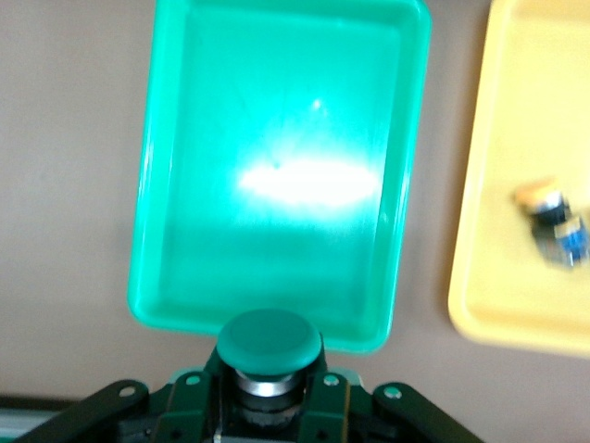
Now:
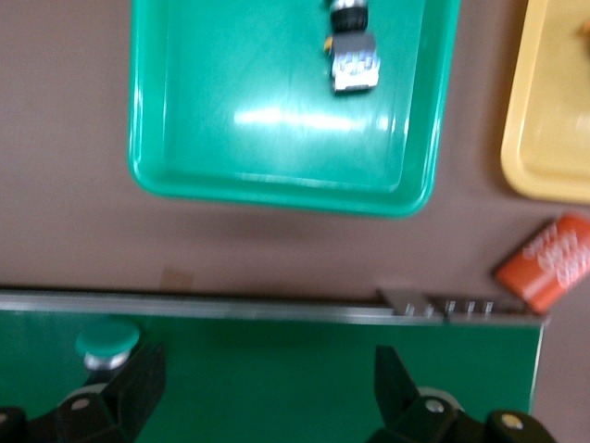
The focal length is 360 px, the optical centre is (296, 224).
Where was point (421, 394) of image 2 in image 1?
on the gripper
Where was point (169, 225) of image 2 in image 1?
[159, 346]
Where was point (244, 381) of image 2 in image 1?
out of view
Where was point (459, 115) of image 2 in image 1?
[415, 261]
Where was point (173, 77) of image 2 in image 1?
[169, 222]
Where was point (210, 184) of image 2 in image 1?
[196, 317]
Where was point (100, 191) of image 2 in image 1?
[100, 314]
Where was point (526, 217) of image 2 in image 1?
[476, 349]
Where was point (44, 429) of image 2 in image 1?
on the gripper
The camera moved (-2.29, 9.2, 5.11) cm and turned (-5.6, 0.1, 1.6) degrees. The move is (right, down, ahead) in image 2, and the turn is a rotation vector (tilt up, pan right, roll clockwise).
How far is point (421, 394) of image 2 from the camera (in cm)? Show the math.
Match in image 1: it moves with the camera, so can't triangulate
Estimated depth ~ 11.5 cm
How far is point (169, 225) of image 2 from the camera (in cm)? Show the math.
Match in image 1: (159, 346)
Lens distortion: small
Corrected for the turn = (159, 346) rotated by (5.6, -0.1, -1.6) degrees = (165, 312)
Disparity in y = 312 - 225 = 87 px
Pixels from centre = 312 - 224 = 88 px
Depth = (focal length * move down - pixels from centre * move ahead) / disparity = (360 * 9.2 - 88 * 5.11) / 87 = (3312 - 449.68) / 87 = 2862.32 / 87 = 32.9 cm
